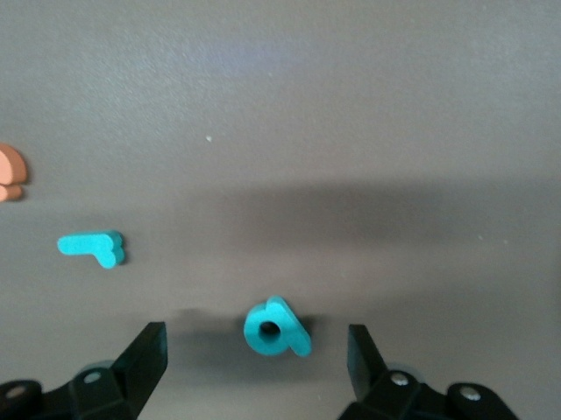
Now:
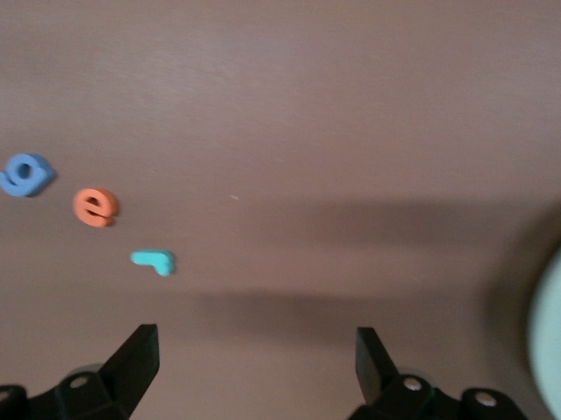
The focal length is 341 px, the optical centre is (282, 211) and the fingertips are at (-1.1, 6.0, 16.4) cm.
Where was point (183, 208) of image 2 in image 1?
[131, 163]
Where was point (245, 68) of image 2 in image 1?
out of view
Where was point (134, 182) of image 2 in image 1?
[50, 129]
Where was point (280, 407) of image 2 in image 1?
out of view
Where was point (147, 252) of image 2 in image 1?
[82, 235]
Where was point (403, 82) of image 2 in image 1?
out of view
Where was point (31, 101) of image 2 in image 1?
out of view
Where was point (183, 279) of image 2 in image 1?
[141, 272]
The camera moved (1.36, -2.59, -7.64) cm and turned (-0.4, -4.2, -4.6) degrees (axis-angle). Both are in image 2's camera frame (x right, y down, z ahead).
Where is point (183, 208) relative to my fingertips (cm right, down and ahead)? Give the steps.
Match in image 1: (131, 163)
Lens distortion: small
Without the rotation = (131, 163) rotated by (0.4, 4.2, 4.6) degrees = (164, 151)
Parallax in y = 151 - 208 = -57 px
Pixels from centre = 151 - 211 = -60 px
Depth = (focal length * move down - pixels from centre * move ahead) / parallax = (341 * (-2.59) - (-60) * (-7.64)) / (-57) = (-883.19 - 458.4) / (-57) = -1341.59 / (-57) = 23.5 cm
Right of the camera = (x - centre x) * depth / focal length = (183 - 282) * 23.5 / 341 = -6.8 cm
Down from the camera = (y - centre y) * depth / focal length = (208 - 211) * 23.5 / 341 = -0.2 cm
From the fingertips = (right, down, depth) - fingertips = (-6.8, -0.2, 23.5) - (-1.1, 6.0, 16.4) = (-5.7, -6.2, 7.1) cm
Between the fingers? no
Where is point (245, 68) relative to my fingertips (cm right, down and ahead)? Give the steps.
Match in image 1: out of view, so can't triangulate
Depth by eye: about 21.4 cm
Right of the camera = (x - centre x) * depth / focal length = (245 - 282) * 21.4 / 341 = -2.3 cm
Down from the camera = (y - centre y) * depth / focal length = (68 - 211) * 21.4 / 341 = -9.0 cm
From the fingertips = (right, down, depth) - fingertips = (-2.3, -9.0, 21.4) - (-1.1, 6.0, 16.4) = (-1.2, -15.0, 5.0) cm
Between the fingers? no
